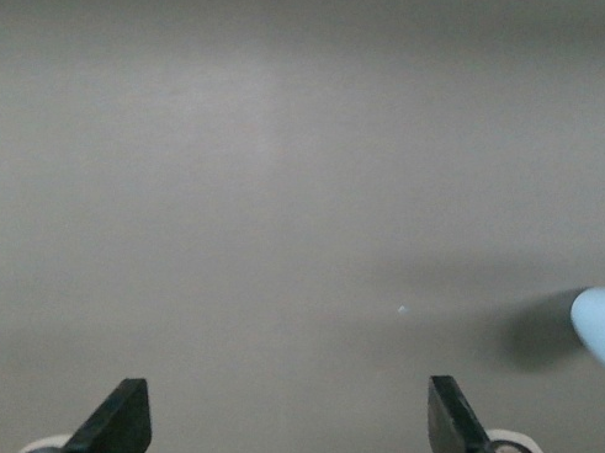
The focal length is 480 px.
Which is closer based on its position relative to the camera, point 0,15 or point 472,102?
point 472,102

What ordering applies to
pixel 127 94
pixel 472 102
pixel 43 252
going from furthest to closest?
1. pixel 43 252
2. pixel 127 94
3. pixel 472 102

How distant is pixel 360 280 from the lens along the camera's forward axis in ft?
1.69

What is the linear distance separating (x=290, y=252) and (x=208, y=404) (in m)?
0.20

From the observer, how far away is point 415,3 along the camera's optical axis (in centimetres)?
47.6

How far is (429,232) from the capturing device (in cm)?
50.2

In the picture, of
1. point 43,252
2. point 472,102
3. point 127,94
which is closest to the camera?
point 472,102

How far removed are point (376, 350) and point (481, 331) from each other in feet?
0.38

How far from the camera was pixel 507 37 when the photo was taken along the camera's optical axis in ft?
1.54

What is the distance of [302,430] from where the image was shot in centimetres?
54.4

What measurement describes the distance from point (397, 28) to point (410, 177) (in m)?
0.15

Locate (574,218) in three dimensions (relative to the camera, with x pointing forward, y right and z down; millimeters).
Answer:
(485, 284, -8)

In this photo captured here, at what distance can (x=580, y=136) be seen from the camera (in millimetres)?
475

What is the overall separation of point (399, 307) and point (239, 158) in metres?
0.24

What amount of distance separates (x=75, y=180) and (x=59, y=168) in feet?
0.07

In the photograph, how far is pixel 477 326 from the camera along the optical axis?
0.51 meters

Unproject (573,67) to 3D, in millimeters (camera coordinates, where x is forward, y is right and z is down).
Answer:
(467, 273, -161)

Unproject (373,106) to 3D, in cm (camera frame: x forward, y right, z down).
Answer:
(49.2, 7.4, -12.4)

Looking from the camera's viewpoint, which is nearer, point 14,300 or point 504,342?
point 504,342

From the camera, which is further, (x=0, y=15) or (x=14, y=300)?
(x=14, y=300)

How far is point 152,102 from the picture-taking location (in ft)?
1.69

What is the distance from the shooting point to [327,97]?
496mm

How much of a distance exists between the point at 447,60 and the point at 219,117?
24.3 centimetres
